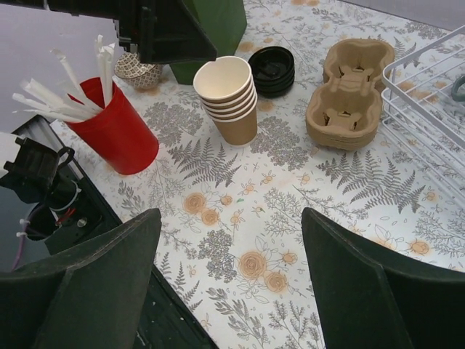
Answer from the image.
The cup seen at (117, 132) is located 385 mm from the end effector's fingertips.
